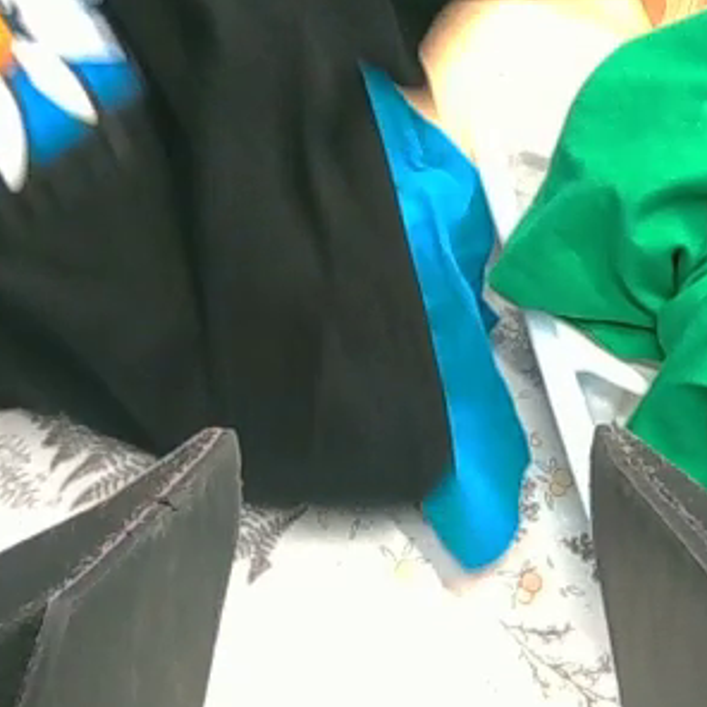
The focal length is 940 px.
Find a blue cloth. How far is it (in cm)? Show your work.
Position in the image: (474, 509)
Edge pixels: (428, 122), (487, 565)
Apparent size = sqrt((487 - 428)**2 + (565 - 122)**2) = 447 px
Physical size ~ 21.5 cm
Depth = focal length * physical size / apparent size = 940 * 21.5 / 447 = 45.2 cm
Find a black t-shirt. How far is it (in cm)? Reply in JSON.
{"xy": [22, 22], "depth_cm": 27.9}
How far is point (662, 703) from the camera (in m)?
0.10
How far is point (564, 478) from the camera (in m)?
0.49
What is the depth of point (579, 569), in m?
0.46
